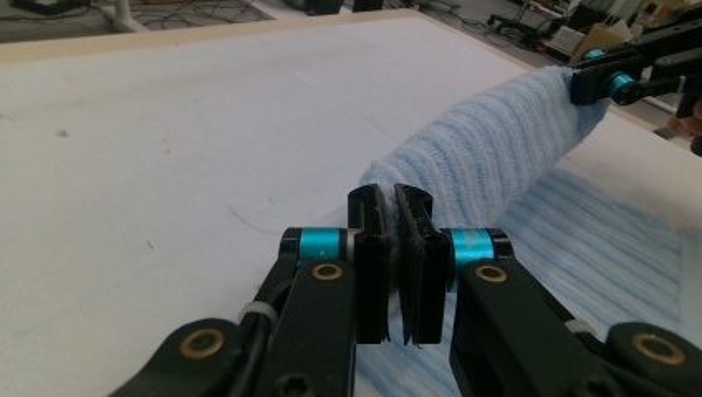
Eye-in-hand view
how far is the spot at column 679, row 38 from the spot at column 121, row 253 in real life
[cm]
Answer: 34.3 centimeters
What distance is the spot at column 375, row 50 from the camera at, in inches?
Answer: 16.6 inches
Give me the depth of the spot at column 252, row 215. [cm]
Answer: 19.6 centimeters
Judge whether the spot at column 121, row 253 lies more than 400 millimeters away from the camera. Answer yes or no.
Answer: no
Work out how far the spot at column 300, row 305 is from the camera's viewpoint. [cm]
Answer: 6.1 centimeters
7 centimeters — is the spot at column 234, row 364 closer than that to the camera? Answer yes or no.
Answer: yes
